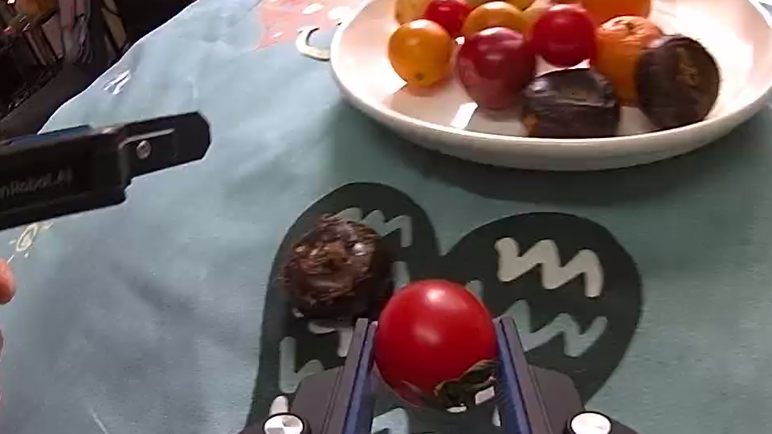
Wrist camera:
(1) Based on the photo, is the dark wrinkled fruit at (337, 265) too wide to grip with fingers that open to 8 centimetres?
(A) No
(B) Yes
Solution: A
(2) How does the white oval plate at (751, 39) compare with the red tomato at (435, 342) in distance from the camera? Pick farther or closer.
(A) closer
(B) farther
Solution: B
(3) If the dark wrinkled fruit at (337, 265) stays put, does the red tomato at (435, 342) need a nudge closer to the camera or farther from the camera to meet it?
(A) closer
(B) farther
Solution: B
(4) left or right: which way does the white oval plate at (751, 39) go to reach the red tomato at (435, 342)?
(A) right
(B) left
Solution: B
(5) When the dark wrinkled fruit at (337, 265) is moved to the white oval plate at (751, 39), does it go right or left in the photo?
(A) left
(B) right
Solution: B
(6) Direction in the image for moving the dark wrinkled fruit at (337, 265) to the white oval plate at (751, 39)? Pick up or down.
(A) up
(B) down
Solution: A
